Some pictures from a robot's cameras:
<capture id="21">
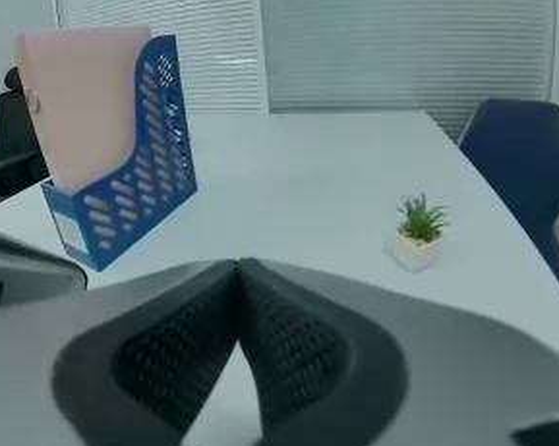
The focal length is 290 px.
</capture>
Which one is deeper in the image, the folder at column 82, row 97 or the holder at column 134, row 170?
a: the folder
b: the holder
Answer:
b: the holder
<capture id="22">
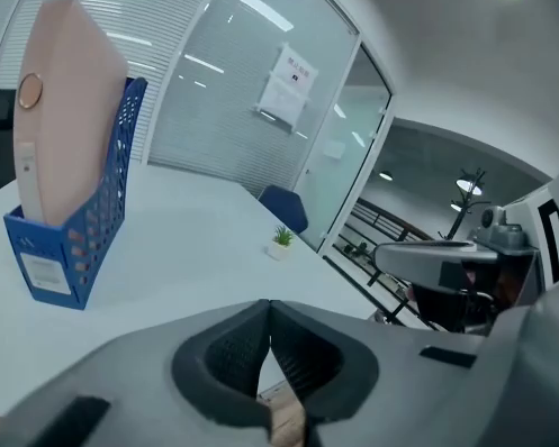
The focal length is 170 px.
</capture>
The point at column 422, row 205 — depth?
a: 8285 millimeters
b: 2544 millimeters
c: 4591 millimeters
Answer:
c: 4591 millimeters
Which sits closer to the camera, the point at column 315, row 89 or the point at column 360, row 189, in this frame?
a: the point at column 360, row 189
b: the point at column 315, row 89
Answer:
b: the point at column 315, row 89
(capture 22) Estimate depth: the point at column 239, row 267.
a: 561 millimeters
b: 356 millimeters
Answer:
b: 356 millimeters
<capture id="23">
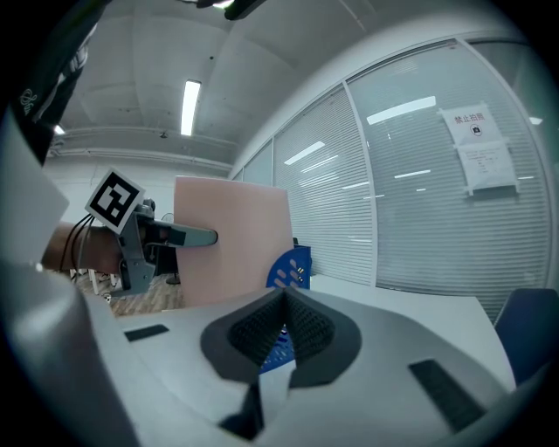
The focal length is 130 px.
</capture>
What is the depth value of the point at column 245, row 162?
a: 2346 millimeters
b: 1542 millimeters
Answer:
a: 2346 millimeters
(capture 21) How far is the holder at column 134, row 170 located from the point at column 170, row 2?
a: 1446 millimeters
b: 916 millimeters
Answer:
b: 916 millimeters
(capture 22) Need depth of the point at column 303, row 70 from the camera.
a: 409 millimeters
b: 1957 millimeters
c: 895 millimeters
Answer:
c: 895 millimeters
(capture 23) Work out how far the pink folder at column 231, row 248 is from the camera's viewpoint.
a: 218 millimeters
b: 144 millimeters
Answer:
a: 218 millimeters
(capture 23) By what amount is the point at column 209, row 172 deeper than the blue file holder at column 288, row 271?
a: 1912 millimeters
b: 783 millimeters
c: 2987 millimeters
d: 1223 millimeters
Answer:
c: 2987 millimeters
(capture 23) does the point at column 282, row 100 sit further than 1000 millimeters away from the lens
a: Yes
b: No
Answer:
a: Yes
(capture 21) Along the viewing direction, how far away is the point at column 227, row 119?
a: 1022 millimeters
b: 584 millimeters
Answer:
a: 1022 millimeters
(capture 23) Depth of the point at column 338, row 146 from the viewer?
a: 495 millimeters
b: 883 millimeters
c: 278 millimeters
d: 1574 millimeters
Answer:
b: 883 millimeters
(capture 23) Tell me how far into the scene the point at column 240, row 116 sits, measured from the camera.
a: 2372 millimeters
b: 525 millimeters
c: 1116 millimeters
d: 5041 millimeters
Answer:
a: 2372 millimeters
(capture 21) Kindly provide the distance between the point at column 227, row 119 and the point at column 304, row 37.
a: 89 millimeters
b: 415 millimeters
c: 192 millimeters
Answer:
b: 415 millimeters
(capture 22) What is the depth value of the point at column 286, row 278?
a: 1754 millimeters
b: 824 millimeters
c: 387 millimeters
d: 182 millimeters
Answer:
c: 387 millimeters
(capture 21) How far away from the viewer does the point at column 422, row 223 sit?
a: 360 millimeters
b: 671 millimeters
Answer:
a: 360 millimeters
